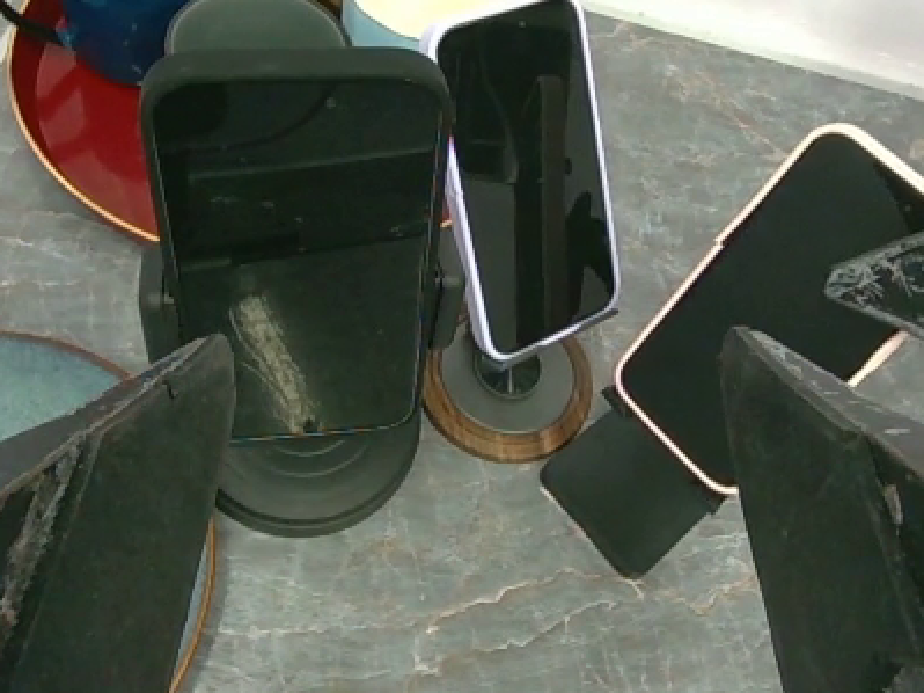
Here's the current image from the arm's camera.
Quick one: tapping the black phone seen at x=297, y=161 to move it nearer the white-edged phone seen at x=529, y=172. right or left side, as seen in the image?
left
With a depth crop keeping only points closer than some threshold, which of the white-edged phone seen at x=529, y=172 or the black phone seen at x=297, y=161 could be kept while the other is removed?
the black phone
Which half of the photo could be discarded by mistake without losing the black phone seen at x=297, y=161, left or right?
right
If the white-edged phone seen at x=529, y=172 were put where the black phone seen at x=297, y=161 is and the black phone seen at x=297, y=161 where the white-edged phone seen at x=529, y=172 is, would the black phone seen at x=297, y=161 be moving toward the camera?
no
